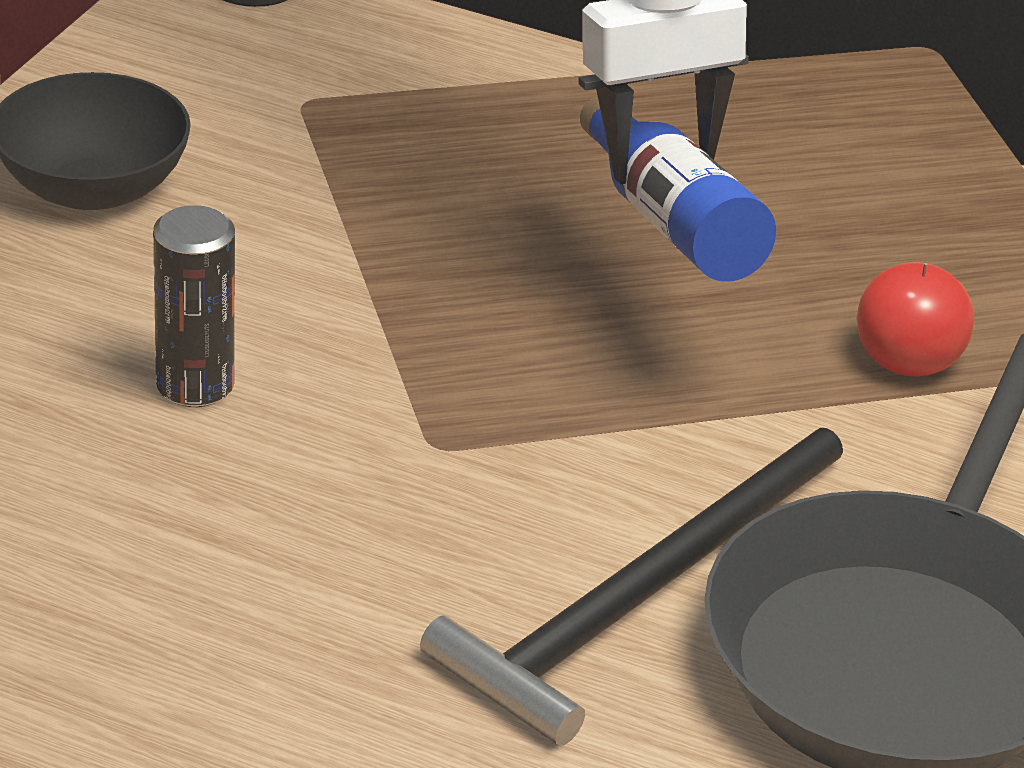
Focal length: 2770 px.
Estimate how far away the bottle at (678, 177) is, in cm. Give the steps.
True span ≈ 5.8 cm
Opposite edges: (645, 216), (703, 151)
Span in pixels = √((703 - 645)² + (216 - 151)²) = 87 px
Depth = focal length · true span / span in pixels = 2770 · 5.8 / 87 = 184.7 cm
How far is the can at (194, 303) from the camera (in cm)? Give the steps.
True span ≈ 13.9 cm
Opposite edges: (194, 205), (194, 406)
Span in pixels = 406 - 205 = 201 px
Depth = focal length · true span / span in pixels = 2770 · 13.9 / 201 = 191.6 cm
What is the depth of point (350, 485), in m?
1.817
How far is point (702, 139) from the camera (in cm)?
191.0
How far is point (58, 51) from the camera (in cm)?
222.0
